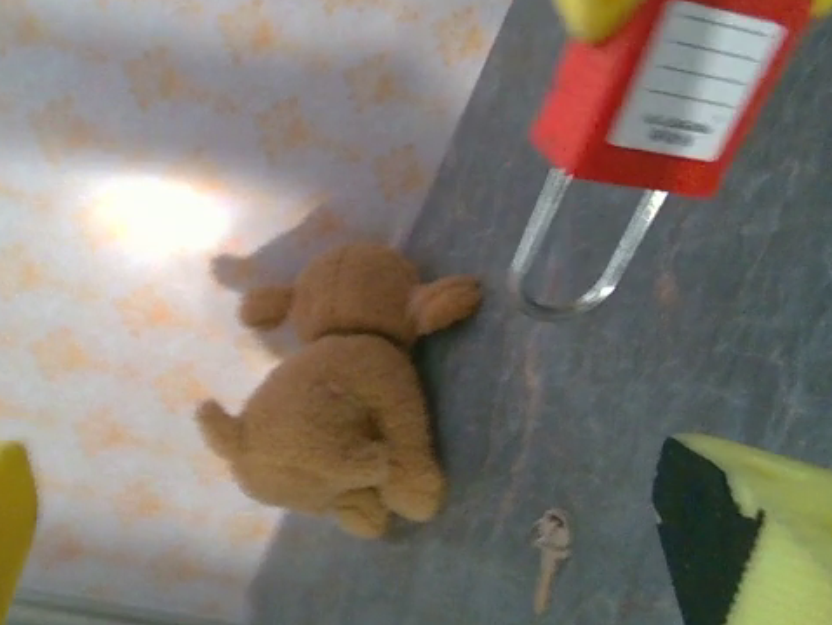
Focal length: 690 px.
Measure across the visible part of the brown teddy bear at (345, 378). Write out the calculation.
True span ≈ 22.1 cm
Edge pixels: (299, 511), (391, 250)
Span in the image = √((391 − 299)² + (511 − 250)²) = 277 px
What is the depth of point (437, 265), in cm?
61.0
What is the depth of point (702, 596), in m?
0.08
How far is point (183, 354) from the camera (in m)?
0.69
